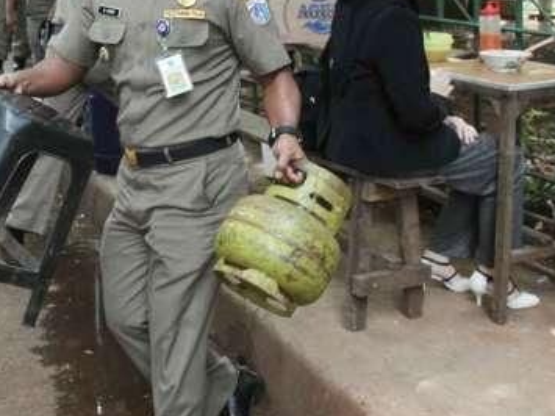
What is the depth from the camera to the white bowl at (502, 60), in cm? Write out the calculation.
Edge pixels: (479, 56), (531, 56)
Real size across the view ≈ 19.6 cm
Size in pixels = 531 - 479 = 52 px
Focal length ≈ 960 px
Distance from the camera = focal length · real size / size in pixels = 960 · 19.6 / 52 = 361.8 cm
